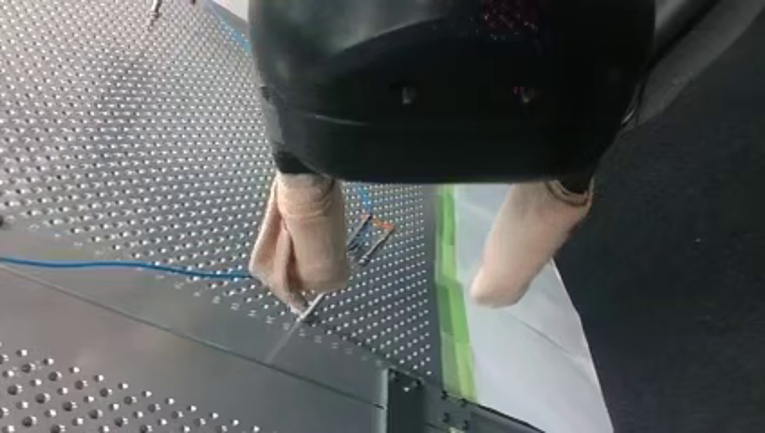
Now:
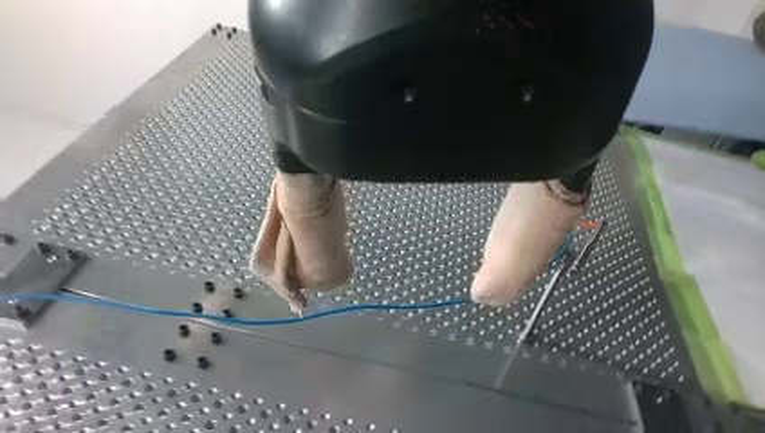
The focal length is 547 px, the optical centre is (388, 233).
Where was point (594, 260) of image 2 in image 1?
[384, 256]
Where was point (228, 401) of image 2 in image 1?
out of view
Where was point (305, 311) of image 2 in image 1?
[80, 256]
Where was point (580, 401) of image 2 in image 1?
[340, 382]
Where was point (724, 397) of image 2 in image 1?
[458, 393]
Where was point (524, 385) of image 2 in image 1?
[293, 362]
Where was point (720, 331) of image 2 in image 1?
[470, 335]
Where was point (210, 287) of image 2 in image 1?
out of view
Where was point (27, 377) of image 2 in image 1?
out of view
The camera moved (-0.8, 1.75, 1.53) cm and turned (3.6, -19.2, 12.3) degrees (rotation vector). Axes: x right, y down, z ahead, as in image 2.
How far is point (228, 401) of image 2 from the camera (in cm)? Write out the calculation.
Same point in image 1: out of view, so can't triangulate
Depth by eye: about 47.2 cm
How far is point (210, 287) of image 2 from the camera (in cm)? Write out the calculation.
Same point in image 1: out of view, so can't triangulate
Depth by eye: about 56.5 cm
